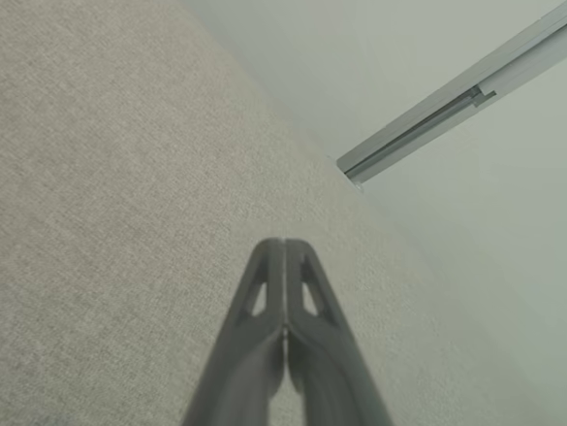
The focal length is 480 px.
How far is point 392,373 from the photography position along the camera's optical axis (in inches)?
13.06

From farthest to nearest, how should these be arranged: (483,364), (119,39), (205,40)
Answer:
(483,364), (205,40), (119,39)

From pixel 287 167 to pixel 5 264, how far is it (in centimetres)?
23.1

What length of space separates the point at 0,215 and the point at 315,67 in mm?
575

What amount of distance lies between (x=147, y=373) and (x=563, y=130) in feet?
2.35

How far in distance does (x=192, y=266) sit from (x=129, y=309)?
0.04m

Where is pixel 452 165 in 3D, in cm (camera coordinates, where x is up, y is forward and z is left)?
(7.7, 77.5, -27.3)

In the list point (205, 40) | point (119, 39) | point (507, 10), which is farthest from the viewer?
point (507, 10)

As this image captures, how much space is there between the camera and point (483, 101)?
68.6 cm

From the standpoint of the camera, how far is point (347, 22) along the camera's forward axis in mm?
645

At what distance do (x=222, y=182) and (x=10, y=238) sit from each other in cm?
13.3

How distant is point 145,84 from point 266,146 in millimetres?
106

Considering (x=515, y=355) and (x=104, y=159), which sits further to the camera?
(x=515, y=355)

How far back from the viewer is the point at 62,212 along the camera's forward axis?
0.667ft

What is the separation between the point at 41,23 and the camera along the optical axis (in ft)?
0.82

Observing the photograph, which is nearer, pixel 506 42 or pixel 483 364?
pixel 483 364

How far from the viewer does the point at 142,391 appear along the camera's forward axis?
194 mm

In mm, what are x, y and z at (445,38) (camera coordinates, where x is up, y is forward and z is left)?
(238, 637, -220)

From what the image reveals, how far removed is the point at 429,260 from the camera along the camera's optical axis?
35.95 inches

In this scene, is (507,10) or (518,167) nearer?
(507,10)

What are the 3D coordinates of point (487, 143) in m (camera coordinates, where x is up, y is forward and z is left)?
(0.109, 0.737, -0.316)

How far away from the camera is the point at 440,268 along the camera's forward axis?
919 mm

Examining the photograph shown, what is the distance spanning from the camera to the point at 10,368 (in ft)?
0.53
